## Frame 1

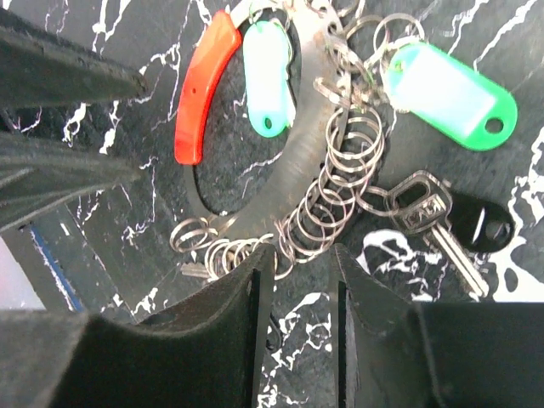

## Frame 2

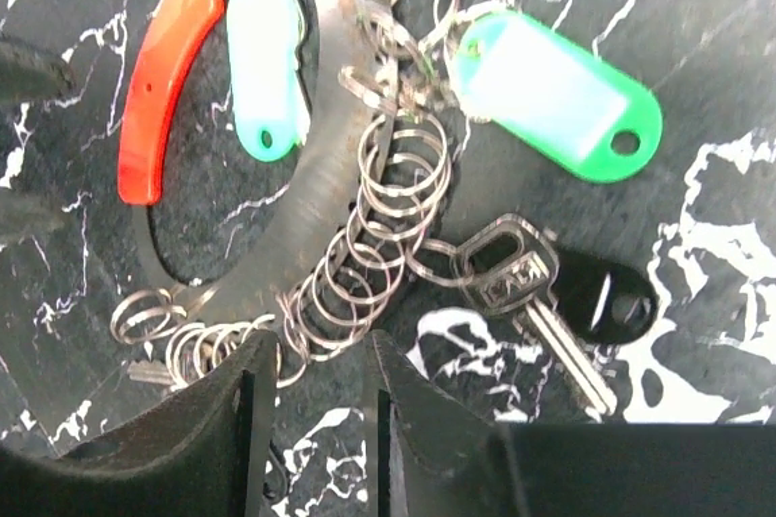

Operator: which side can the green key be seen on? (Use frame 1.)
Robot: right
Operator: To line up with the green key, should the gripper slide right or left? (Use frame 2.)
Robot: right
